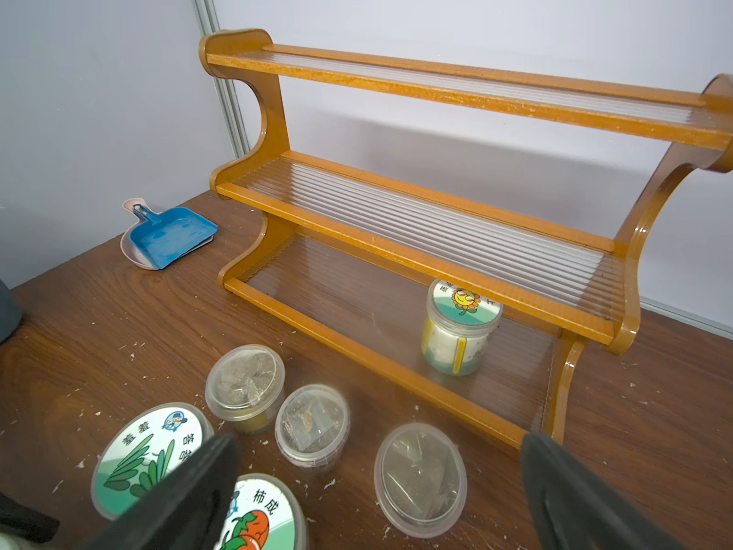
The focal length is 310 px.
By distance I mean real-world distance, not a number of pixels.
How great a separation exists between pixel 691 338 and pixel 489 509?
0.411 m

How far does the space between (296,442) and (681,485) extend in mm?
396

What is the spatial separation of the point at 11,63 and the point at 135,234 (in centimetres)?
28.0

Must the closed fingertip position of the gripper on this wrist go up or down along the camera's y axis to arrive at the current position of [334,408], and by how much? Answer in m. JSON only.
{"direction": "down", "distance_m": 0.074}

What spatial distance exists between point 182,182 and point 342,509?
2.449 ft

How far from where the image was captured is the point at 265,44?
1.324ft

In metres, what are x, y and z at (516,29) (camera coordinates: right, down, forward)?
(0.201, -0.308, 0.417)

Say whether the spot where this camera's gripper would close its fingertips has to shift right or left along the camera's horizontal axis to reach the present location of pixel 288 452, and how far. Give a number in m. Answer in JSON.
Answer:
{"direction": "left", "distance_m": 0.071}

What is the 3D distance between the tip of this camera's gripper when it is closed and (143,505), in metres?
0.057

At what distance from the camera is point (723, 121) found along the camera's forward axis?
209 millimetres

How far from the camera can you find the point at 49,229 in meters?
0.578

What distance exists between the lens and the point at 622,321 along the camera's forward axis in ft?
0.826

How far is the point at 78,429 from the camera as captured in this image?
35.0cm

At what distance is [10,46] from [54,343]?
43.0 centimetres

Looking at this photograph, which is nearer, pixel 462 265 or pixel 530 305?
pixel 530 305

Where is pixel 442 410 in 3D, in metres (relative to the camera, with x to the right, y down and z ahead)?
(0.093, 0.153, 0.372)

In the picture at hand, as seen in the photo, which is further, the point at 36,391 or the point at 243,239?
the point at 243,239

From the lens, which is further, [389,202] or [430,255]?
[389,202]

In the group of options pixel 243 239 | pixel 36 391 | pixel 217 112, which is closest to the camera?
pixel 36 391

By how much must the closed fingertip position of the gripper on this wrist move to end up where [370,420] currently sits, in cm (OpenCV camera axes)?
(0.5, 11.0, 26.9)

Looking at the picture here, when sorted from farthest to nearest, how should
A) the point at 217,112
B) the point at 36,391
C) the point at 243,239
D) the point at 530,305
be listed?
1. the point at 217,112
2. the point at 243,239
3. the point at 36,391
4. the point at 530,305

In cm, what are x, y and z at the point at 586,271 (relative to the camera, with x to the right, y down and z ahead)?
(22.5, -0.4, 31.6)

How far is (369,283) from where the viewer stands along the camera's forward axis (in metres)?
0.533

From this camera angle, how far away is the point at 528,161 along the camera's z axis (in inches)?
19.27

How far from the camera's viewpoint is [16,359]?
1.358 feet

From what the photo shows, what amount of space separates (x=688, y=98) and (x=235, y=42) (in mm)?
457

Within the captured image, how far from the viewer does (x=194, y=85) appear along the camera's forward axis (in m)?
0.693
